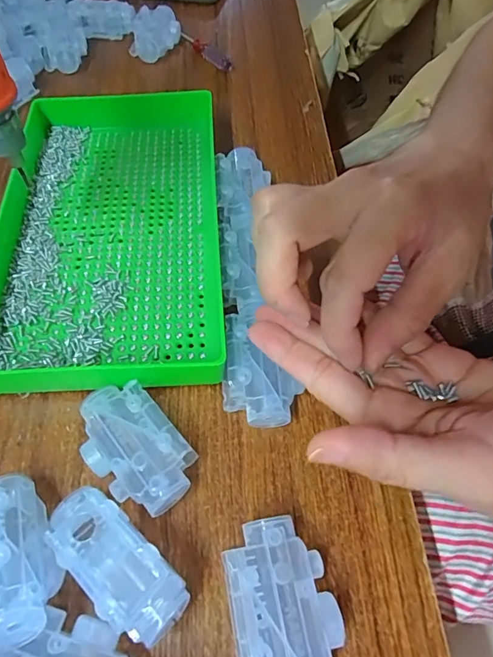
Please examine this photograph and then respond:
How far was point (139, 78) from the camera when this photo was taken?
16.47 inches

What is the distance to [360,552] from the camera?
23.5cm

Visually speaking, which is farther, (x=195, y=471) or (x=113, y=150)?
(x=113, y=150)

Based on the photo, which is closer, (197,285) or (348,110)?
(197,285)

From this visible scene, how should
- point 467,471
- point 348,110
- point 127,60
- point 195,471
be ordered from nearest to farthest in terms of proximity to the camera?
point 467,471 → point 195,471 → point 127,60 → point 348,110

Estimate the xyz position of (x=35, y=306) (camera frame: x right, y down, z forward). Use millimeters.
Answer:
(-137, -14, 277)

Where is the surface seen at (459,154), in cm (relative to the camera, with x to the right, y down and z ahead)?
(10.4, -8.6, 21.8)

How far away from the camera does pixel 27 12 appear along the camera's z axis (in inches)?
16.40

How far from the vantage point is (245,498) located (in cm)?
24.4

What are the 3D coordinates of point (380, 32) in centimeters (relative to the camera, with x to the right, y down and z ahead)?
(21.7, -48.2, 70.1)

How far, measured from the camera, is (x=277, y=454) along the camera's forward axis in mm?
256

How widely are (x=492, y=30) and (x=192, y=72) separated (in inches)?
10.37

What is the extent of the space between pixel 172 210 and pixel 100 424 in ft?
0.538

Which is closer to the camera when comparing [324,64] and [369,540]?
[369,540]

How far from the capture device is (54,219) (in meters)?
0.313

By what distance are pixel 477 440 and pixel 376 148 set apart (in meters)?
0.413

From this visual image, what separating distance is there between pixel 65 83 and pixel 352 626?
488mm

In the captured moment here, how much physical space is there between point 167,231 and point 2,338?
0.423 feet

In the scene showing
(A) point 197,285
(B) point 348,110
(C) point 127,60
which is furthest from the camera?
(B) point 348,110

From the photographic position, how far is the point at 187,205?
1.059 ft

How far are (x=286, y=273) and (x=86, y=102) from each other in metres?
0.270

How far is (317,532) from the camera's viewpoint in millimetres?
239

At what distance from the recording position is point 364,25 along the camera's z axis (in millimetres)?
722
